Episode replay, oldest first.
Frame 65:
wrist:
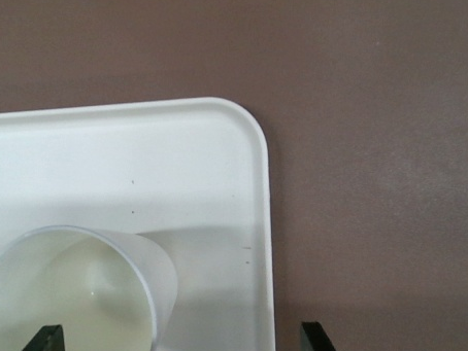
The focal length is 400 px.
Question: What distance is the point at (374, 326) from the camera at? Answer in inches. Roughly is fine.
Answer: 9 in.

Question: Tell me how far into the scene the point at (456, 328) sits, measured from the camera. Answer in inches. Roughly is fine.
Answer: 9 in.

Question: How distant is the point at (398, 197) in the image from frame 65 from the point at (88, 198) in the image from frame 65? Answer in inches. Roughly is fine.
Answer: 7 in.

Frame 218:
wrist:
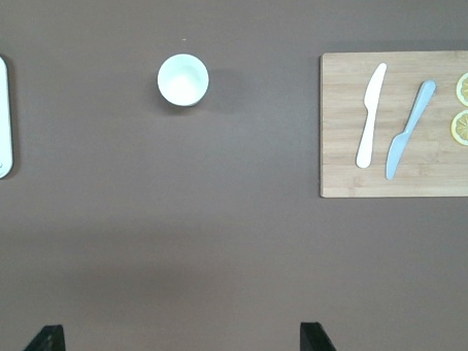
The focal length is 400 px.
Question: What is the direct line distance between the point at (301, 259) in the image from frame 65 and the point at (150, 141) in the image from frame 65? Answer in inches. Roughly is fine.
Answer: 4 in.

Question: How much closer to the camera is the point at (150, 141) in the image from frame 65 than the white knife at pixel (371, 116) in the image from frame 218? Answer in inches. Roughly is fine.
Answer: 17 in.

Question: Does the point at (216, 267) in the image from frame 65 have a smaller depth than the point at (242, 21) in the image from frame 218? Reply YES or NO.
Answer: YES.

